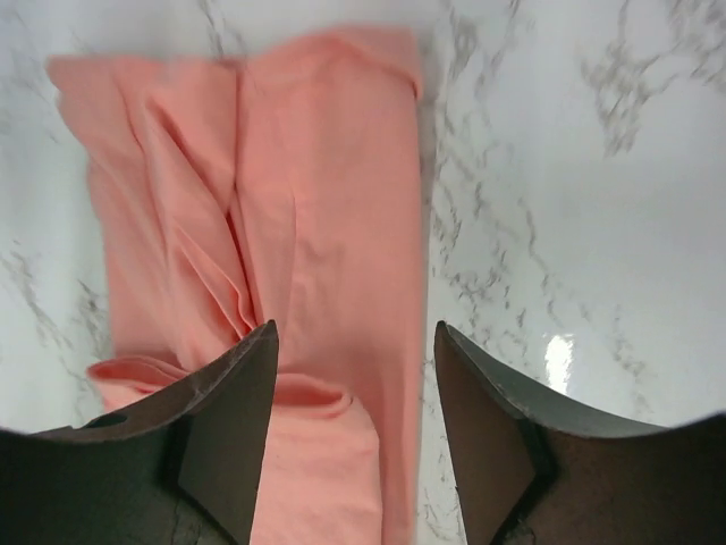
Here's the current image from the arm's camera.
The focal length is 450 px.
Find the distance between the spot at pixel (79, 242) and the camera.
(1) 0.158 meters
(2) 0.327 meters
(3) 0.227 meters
2
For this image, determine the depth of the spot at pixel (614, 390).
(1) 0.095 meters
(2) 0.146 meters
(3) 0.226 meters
3
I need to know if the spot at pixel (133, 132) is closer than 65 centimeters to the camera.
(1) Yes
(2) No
1
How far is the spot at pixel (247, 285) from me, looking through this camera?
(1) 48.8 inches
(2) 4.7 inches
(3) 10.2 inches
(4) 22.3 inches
3
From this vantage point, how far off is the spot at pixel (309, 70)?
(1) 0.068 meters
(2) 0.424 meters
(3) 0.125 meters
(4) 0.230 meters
4
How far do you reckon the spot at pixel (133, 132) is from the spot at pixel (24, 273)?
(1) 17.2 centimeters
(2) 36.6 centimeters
1
